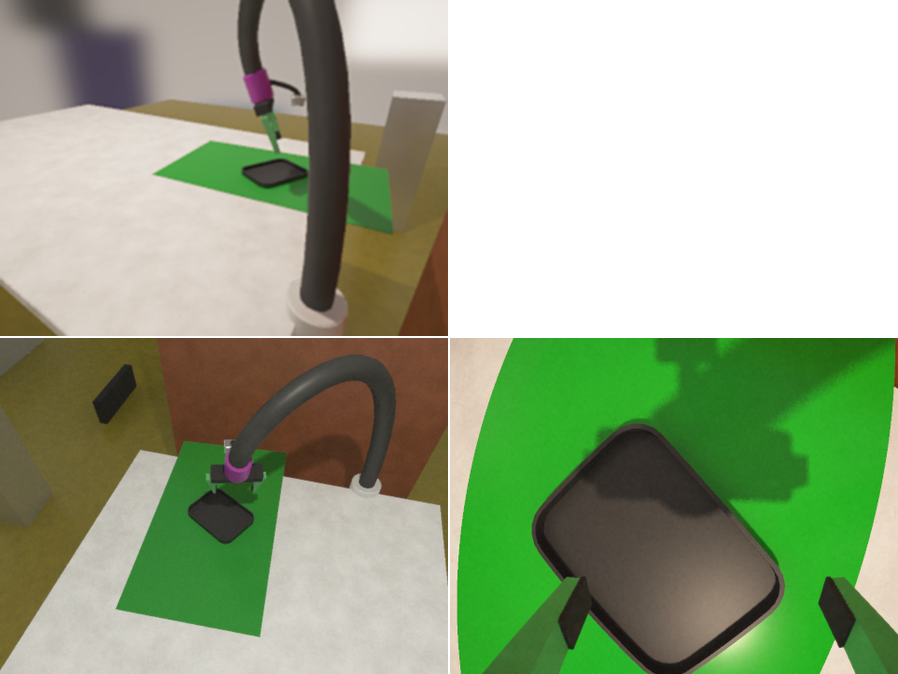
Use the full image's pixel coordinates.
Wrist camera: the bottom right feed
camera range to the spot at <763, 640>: 21.9 cm
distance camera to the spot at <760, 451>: 21.7 cm
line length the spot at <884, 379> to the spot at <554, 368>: 30.0 cm
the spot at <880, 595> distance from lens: 20.9 cm
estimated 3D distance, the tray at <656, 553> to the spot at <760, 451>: 11.2 cm
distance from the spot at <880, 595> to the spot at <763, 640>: 11.4 cm
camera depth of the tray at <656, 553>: 22.5 cm
